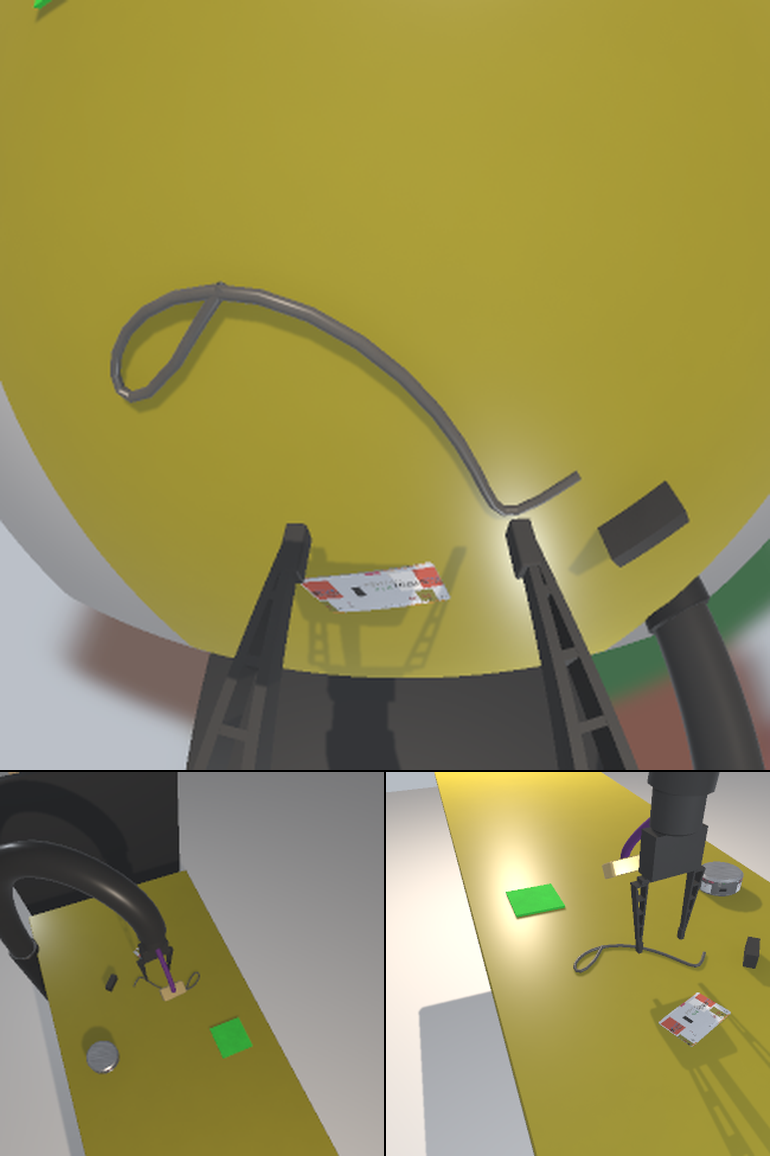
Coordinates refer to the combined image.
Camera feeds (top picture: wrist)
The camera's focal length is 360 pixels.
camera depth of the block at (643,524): 145 mm
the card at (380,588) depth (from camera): 196 mm
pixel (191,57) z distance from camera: 64 mm
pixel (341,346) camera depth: 114 mm
